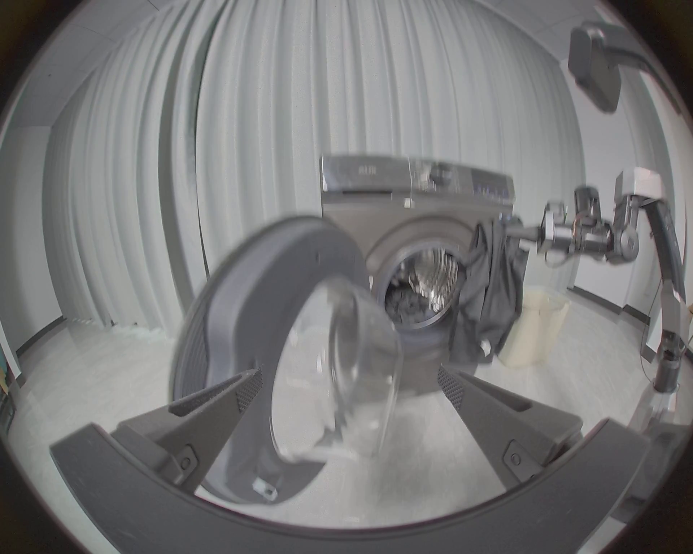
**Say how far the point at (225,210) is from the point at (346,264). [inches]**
It comes to 37.0 inches.

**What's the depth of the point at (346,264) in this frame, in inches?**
11.8 inches or so.

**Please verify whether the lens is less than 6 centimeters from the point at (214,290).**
no

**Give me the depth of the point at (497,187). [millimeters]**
Around 427 millimeters.

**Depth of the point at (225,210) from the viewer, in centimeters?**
About 87.6 centimeters from the camera.

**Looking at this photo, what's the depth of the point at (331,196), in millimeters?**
Close to 420 millimeters.

